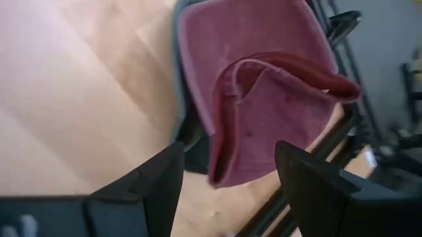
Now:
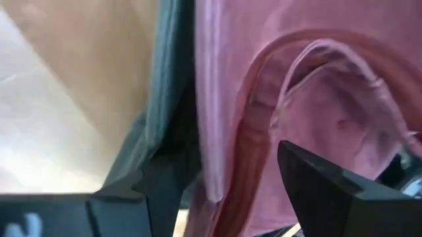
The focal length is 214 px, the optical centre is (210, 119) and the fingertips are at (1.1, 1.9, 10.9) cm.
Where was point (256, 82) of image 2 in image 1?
[223, 87]
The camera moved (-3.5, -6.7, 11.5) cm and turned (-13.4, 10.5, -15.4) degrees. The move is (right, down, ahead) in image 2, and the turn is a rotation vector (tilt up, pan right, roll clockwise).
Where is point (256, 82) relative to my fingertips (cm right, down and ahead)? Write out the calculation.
Match in image 1: (223, 87)
Lens distortion: small
Corrected for the turn = (223, 87) rotated by (13.4, -10.5, 15.4) degrees = (199, 33)
Disparity in x = 199 - 256 = -57 px
Pixels from centre = 199 - 210 = -11 px
Depth = (focal length × move right - pixels from centre × move ahead) / disparity = (214 × (-3.5) - (-11) × 11.5) / (-57) = (-749 - (-126.5)) / (-57) = -622.5 / (-57) = 10.9 cm
Right of the camera = (x - centre x) × depth / focal length = (256 - 210) × 10.9 / 214 = 2.3 cm
Down from the camera = (y - centre y) × depth / focal length = (82 - 119) × 10.9 / 214 = -1.9 cm
Offset = (right, down, depth) - fingertips = (2.3, -1.9, 10.9) - (1.1, 1.9, 10.9) = (1.2, -3.8, 0.0) cm
Would the fingertips close on that exact spot? no
